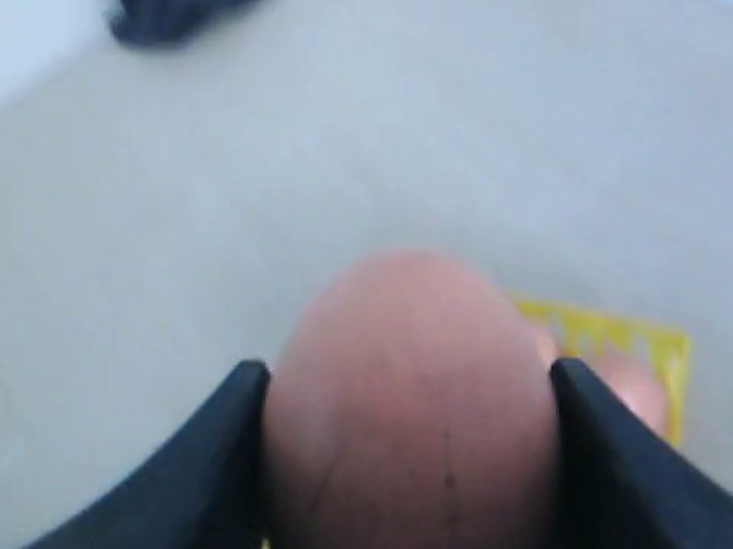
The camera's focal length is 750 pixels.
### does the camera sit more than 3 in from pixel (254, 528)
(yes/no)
yes

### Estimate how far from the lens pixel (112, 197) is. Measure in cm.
roughly 71.1 cm

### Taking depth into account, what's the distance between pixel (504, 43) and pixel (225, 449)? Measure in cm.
roughly 63.5 cm

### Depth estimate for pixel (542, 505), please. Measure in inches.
roughly 3.8 in

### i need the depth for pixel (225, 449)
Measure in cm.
roughly 9.2 cm

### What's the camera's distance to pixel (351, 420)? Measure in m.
roughly 0.093 m

